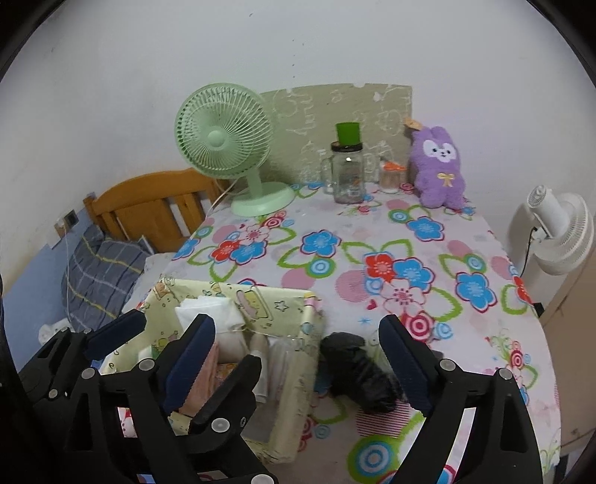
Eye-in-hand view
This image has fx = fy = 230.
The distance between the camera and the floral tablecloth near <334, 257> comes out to 38.6 cm.
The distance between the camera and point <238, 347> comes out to 23.1 cm.
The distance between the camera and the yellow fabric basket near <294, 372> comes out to 15.2 cm.
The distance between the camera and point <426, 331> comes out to 24.8 cm.
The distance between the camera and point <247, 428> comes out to 18.5 cm.
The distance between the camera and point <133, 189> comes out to 74.1 cm.
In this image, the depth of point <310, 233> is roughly 45.2 cm.
